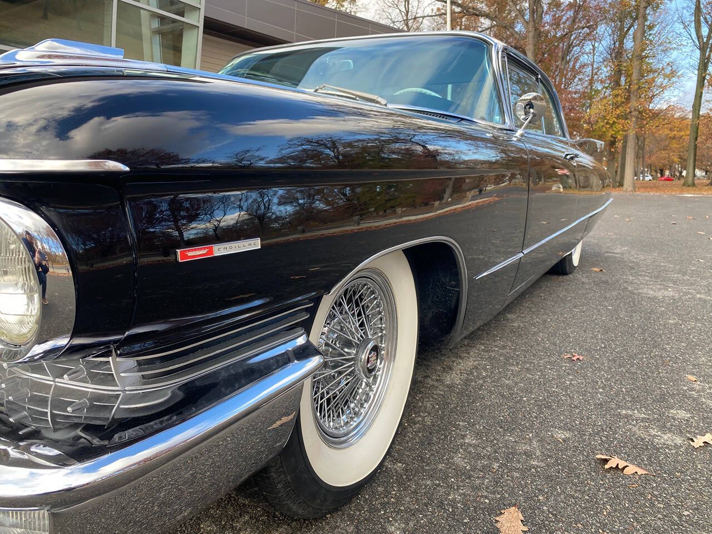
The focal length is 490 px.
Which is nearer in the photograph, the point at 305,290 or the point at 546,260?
the point at 305,290

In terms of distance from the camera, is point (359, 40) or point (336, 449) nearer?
point (336, 449)

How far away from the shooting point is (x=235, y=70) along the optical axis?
2818 millimetres

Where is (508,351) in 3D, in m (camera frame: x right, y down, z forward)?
(0.90, 0.50, 2.87)

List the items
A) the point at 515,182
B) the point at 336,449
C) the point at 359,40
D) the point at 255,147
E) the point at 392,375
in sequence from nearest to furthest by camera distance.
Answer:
the point at 255,147
the point at 336,449
the point at 392,375
the point at 515,182
the point at 359,40

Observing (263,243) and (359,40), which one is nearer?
(263,243)

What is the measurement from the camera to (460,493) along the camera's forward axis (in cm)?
166

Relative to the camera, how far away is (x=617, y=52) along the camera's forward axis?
74.6 feet

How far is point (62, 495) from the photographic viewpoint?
2.57ft

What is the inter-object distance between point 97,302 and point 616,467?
1864mm

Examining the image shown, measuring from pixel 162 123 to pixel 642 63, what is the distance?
2153cm

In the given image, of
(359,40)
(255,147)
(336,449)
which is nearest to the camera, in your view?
(255,147)

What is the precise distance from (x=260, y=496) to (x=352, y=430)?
0.38 meters

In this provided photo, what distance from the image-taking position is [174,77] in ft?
3.52

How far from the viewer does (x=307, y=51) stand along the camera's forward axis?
2.79 metres

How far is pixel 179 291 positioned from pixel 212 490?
0.45m

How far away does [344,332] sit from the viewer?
62.7 inches

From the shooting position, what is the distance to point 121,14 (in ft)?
27.3

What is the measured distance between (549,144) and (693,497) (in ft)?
6.61

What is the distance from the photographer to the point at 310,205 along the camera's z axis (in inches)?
44.7

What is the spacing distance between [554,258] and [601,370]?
1.01m

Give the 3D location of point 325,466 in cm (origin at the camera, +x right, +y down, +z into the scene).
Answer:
(-9, 59, 144)

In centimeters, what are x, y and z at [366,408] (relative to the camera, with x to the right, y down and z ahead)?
(4, 51, 174)
